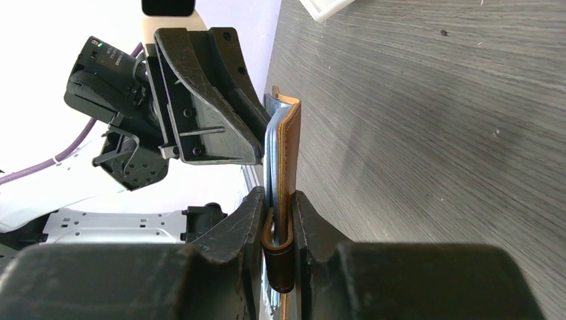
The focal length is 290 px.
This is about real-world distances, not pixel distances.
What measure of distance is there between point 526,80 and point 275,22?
0.531 metres

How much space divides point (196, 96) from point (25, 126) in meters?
0.642

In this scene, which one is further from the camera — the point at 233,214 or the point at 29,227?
the point at 29,227

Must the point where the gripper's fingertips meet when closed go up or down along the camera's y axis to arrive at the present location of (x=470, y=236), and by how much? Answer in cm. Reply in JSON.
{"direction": "down", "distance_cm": 2.7}

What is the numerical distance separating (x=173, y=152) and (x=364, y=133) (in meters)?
0.169

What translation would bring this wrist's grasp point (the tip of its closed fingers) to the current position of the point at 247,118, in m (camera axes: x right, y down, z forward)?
(-0.023, -0.047, 0.053)

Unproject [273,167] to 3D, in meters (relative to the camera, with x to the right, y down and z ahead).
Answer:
(-0.004, 0.003, 0.117)

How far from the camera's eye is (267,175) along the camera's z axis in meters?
0.119

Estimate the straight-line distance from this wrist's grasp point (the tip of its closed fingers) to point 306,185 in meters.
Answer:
0.245

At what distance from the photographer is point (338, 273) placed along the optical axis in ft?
0.126

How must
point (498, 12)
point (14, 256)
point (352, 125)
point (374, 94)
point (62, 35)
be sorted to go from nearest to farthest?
1. point (498, 12)
2. point (374, 94)
3. point (352, 125)
4. point (14, 256)
5. point (62, 35)

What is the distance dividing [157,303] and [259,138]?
167 millimetres

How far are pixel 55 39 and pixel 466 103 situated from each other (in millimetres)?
699

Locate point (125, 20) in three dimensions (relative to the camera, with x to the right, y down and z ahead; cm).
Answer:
(-31.6, -27.9, 56.6)

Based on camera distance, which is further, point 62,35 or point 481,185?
point 62,35

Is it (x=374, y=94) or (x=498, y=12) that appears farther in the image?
(x=374, y=94)

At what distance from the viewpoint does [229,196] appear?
33.85 inches

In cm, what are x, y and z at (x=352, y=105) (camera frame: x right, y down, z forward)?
(6.9, -5.7, 29.6)

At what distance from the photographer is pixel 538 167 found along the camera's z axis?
135mm

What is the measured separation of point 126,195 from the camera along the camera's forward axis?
2.477 ft

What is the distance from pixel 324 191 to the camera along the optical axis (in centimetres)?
34.0

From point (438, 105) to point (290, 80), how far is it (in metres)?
0.319

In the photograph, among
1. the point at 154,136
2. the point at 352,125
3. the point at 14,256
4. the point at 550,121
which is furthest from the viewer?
the point at 14,256

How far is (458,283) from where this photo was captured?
31mm

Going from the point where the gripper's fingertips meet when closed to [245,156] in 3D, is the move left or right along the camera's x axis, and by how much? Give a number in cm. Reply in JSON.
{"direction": "left", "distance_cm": 2.1}

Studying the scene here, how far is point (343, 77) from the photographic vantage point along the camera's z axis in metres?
0.315

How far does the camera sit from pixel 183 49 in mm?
206
